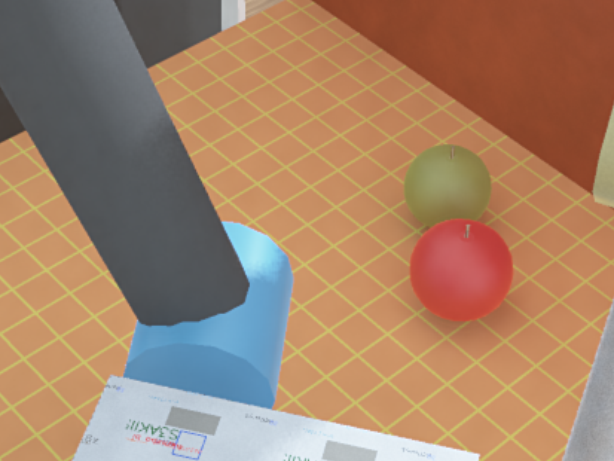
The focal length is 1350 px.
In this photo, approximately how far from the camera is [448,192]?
0.938 metres

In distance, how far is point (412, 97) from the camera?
1.083 m

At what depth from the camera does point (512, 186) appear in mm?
1014

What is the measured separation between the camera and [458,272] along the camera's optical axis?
875 mm

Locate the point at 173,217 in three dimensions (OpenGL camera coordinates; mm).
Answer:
(-59, 6, -603)

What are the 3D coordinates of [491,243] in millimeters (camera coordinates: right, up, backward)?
(121, -8, -886)

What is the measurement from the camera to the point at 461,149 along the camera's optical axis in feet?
3.143

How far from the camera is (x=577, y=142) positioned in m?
0.995

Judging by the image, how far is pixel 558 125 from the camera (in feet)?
3.291

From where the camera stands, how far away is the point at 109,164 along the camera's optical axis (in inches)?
22.58

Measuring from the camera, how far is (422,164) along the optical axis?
95.1 centimetres

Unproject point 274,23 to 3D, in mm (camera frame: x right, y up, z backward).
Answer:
(-27, 175, -1146)
